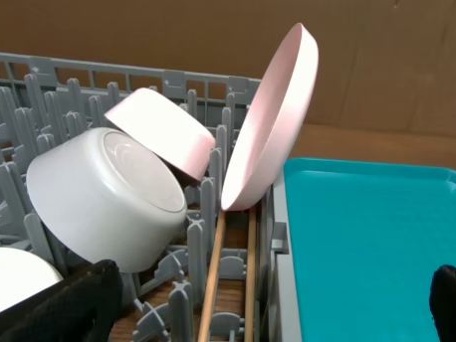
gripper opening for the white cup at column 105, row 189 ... 10.2cm
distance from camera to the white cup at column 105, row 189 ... 20.1cm
